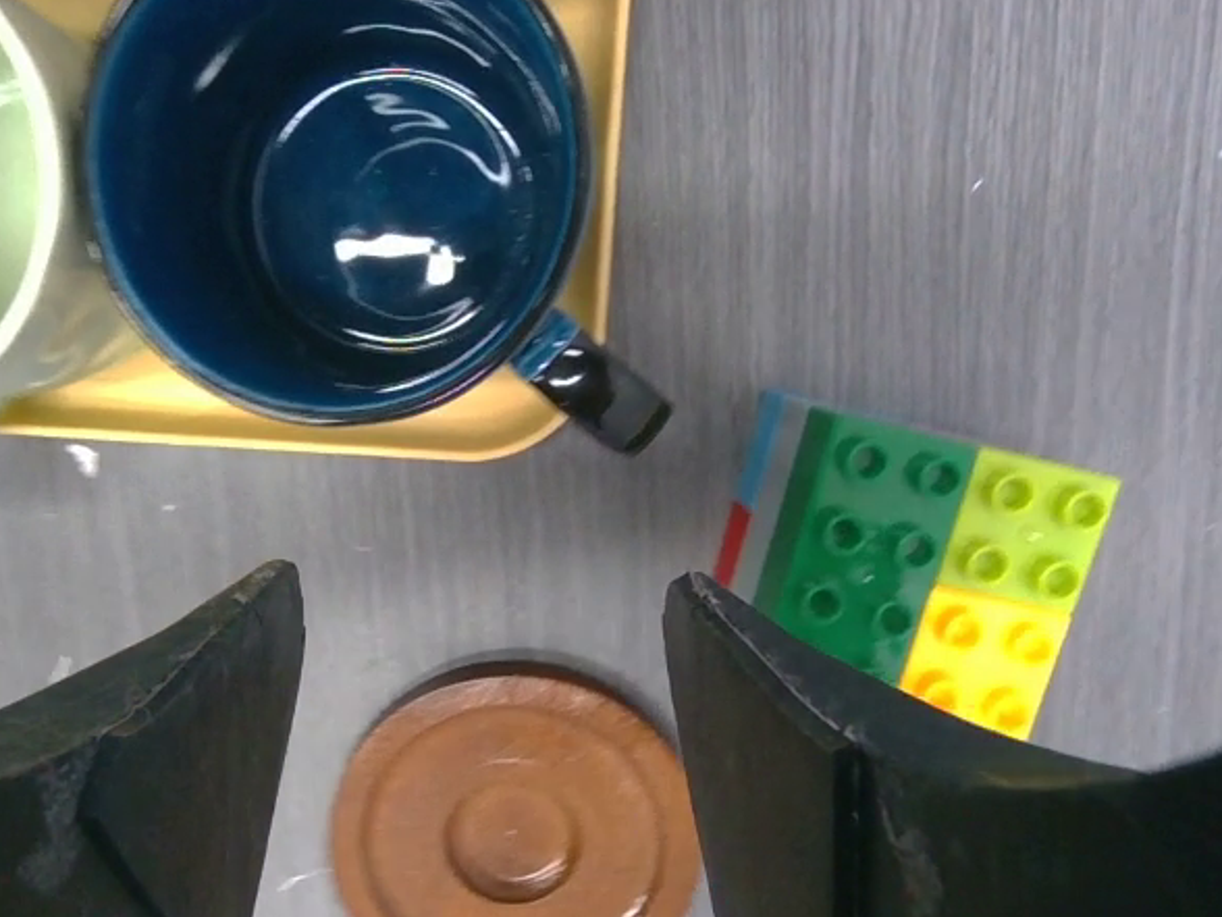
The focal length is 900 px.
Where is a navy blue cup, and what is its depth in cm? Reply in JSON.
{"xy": [335, 154], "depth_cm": 21.8}
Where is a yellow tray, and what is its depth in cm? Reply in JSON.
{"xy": [131, 404], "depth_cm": 24.8}
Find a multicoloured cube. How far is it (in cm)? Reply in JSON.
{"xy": [909, 539], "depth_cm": 19.2}
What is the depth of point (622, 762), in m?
0.26
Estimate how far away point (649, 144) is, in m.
0.23
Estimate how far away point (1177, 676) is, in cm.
26.0
